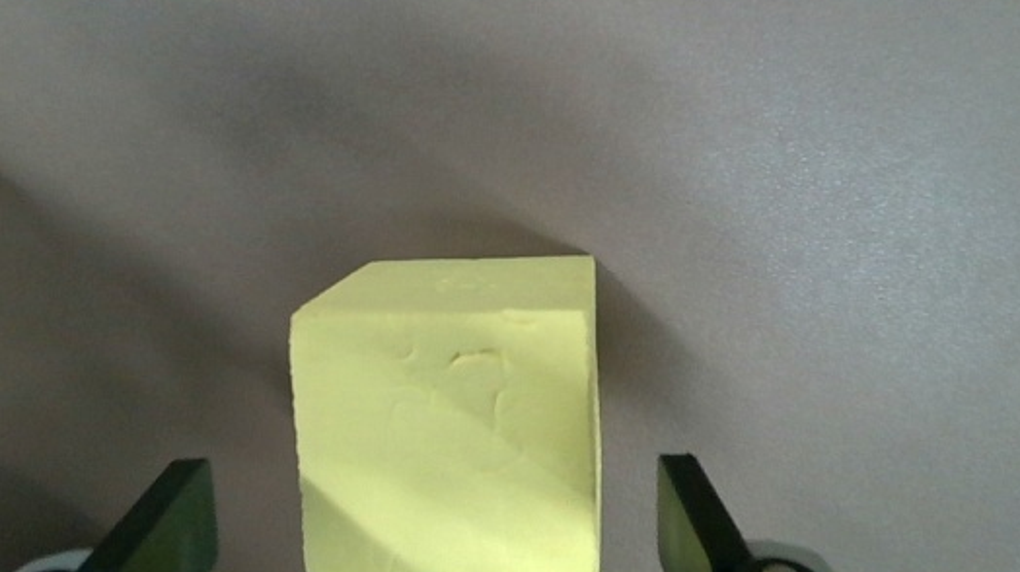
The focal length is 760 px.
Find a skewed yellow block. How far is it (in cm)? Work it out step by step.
Location: (446, 393)
Opposite edges: (296, 423), (598, 423)
Size in pixels = 598 − 296 = 302 px
Physical size ≈ 6.3 cm
Distance = focal length × physical size / size in pixels = 760 × 6.3 / 302 = 15.9 cm
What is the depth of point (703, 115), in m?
0.195
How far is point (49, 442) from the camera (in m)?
0.231
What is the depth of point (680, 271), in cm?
20.0
